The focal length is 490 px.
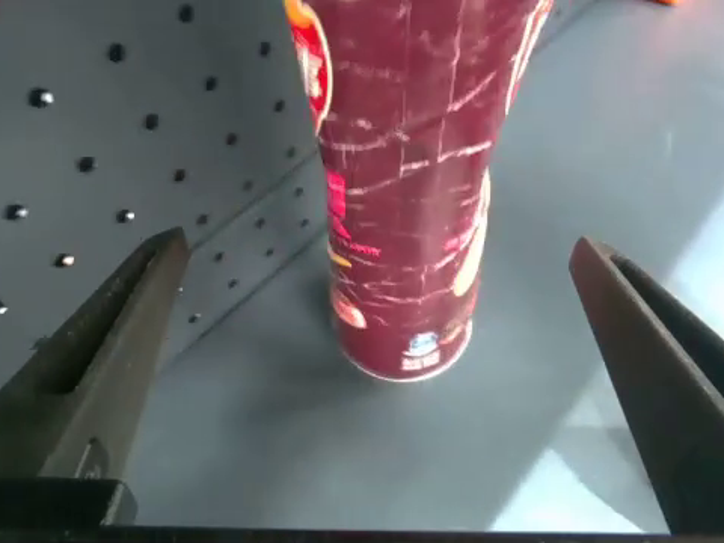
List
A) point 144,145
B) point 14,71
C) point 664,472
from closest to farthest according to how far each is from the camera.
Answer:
point 664,472, point 14,71, point 144,145

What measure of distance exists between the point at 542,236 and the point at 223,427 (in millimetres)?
191

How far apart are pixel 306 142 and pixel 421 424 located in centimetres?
13.3

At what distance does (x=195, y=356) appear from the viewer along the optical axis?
0.223 metres

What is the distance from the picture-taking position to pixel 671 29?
1.343 ft

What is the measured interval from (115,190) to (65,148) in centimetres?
2.3

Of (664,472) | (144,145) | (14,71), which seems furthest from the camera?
(144,145)

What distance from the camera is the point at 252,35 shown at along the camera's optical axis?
0.562 feet

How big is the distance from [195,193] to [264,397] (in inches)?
3.56

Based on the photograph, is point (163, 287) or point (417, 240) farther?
point (417, 240)

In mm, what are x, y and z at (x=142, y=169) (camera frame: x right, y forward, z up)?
(-76, 167, 35)

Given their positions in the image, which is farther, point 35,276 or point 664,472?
point 35,276

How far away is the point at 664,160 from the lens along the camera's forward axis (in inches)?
12.32

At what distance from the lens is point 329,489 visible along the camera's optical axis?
0.190 m

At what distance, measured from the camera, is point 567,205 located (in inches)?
11.36

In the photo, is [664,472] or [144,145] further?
[144,145]

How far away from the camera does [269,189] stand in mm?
223

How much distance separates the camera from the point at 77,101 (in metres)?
0.139

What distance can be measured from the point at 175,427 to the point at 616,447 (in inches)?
7.18

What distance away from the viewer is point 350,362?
22.2 cm

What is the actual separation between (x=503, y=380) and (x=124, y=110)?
0.183m

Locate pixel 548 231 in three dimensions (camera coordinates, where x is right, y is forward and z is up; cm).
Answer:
(10.2, 27.7, 2.2)

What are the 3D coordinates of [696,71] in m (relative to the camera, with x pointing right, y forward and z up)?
(0.245, 0.372, 0.146)
